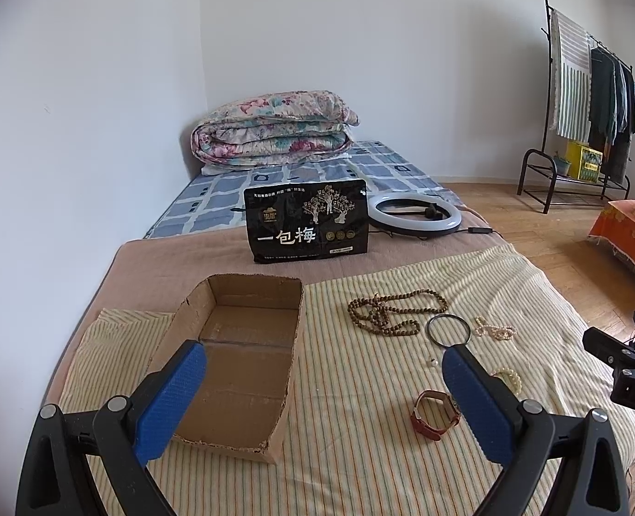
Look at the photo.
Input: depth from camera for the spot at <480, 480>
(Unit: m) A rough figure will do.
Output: 0.20 m
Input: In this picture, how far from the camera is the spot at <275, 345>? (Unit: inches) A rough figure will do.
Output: 15 in
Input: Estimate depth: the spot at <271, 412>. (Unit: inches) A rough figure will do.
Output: 12 in
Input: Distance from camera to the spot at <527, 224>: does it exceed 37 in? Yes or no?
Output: yes
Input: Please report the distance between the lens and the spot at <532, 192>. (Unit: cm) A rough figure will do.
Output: 168 cm
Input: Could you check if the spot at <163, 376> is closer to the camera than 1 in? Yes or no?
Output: no
